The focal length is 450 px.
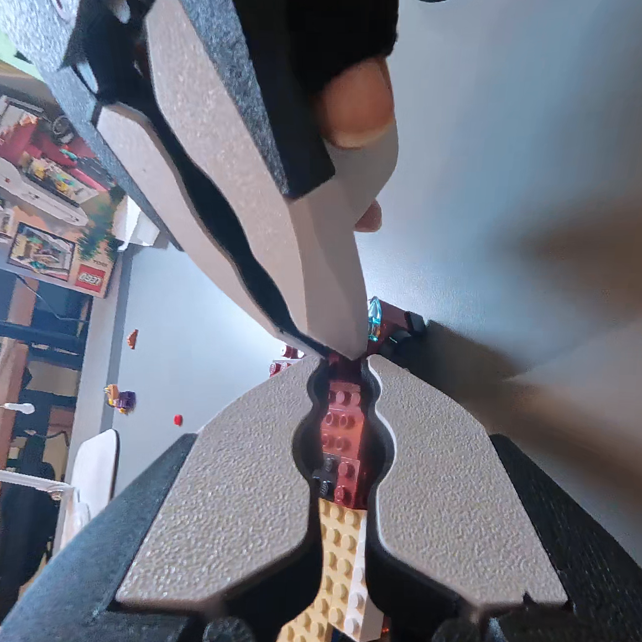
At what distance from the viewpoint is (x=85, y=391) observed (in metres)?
0.615

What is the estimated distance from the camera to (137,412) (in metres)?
0.415

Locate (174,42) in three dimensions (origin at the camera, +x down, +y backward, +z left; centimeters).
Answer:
(-5.2, -9.8, 2.8)

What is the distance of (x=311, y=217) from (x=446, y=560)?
0.249ft

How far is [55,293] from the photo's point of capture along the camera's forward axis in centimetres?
181.3

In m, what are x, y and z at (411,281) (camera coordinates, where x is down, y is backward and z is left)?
(-0.013, -0.183, -0.037)

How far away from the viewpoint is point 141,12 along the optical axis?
103mm

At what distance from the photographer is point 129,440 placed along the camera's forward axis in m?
0.413

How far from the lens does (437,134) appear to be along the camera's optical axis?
7.75 inches

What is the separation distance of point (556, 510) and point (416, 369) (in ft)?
0.316

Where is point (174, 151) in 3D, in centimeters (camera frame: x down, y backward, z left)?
(-4.1, -12.6, 3.7)

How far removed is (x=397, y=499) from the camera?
75 mm

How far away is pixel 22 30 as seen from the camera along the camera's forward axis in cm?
12.7

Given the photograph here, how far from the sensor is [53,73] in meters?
0.137
